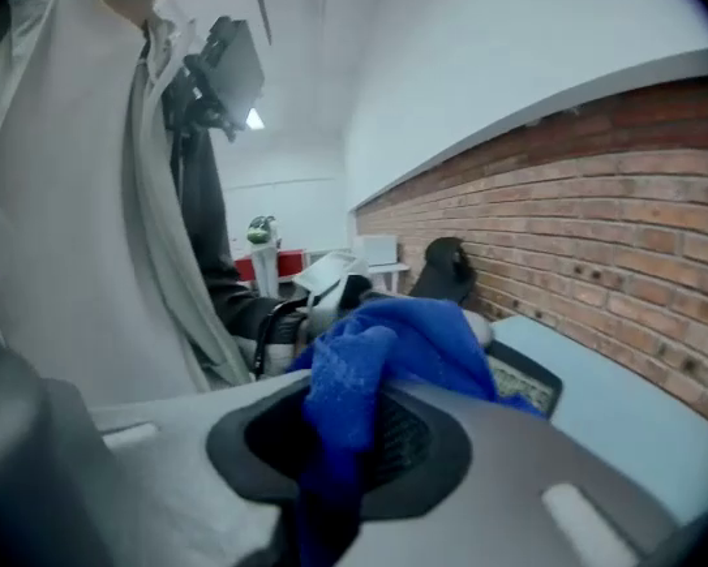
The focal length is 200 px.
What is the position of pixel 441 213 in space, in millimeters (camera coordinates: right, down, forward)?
(525, -417, 1086)

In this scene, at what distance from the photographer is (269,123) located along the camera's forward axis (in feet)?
8.352

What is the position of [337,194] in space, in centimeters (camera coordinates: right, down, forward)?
(-28.8, -154.7, 322.9)

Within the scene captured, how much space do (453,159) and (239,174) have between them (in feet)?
11.649

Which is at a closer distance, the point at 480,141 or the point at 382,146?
the point at 480,141

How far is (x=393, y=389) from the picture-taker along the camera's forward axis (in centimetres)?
8.3

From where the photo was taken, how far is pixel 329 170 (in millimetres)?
3089

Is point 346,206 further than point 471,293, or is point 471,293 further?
point 346,206

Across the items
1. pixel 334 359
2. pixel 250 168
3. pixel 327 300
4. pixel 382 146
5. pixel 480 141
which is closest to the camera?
pixel 334 359

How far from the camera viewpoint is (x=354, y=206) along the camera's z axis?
2813 mm

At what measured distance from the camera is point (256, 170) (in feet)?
9.645

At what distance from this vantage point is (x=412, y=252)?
1.521 m

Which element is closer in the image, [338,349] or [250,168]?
[338,349]

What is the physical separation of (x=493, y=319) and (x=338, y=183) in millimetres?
3194

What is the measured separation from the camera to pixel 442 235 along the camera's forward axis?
1.107m

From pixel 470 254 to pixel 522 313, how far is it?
1.246 feet

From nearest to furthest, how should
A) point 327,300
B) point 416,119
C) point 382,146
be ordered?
point 327,300
point 416,119
point 382,146

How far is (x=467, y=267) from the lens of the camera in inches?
29.62

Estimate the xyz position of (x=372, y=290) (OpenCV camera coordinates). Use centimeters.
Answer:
(1.7, 0.6, 18.0)

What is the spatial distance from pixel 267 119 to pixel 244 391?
12.460 feet

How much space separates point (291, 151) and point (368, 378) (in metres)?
3.832

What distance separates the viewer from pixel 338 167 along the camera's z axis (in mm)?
3091

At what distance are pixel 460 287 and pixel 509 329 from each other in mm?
241
